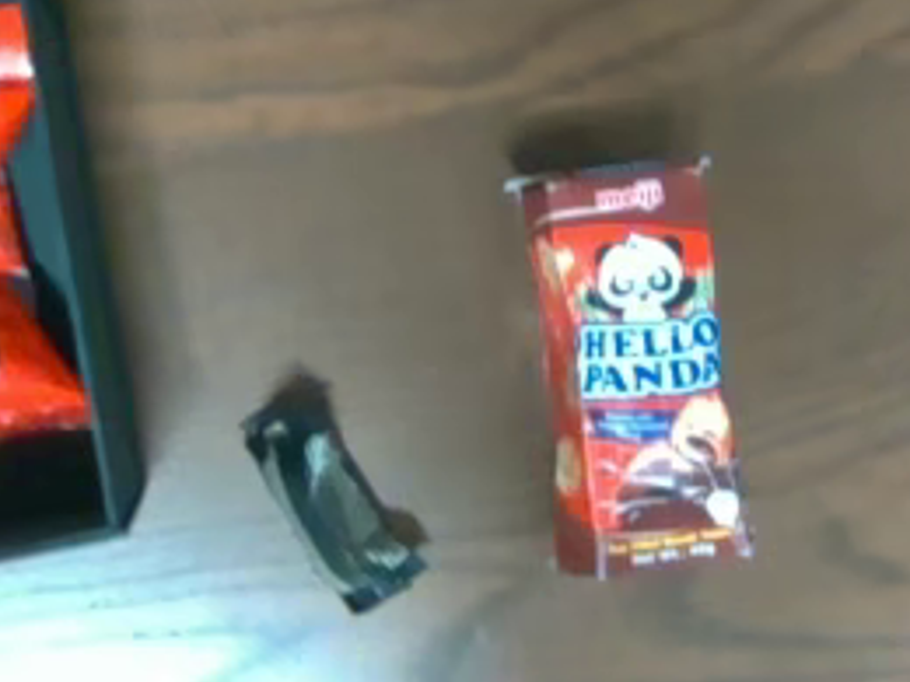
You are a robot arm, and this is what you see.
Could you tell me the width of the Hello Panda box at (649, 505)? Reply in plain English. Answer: For the Hello Panda box at (649, 505), the width is 2.4 inches.
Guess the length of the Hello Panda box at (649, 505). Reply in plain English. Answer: The object referred to as the Hello Panda box at (649, 505) is roughly 5.5 inches long.
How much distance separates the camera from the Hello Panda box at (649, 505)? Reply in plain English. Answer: Measured from the camera, the Hello Panda box at (649, 505) is 15.6 inches away.
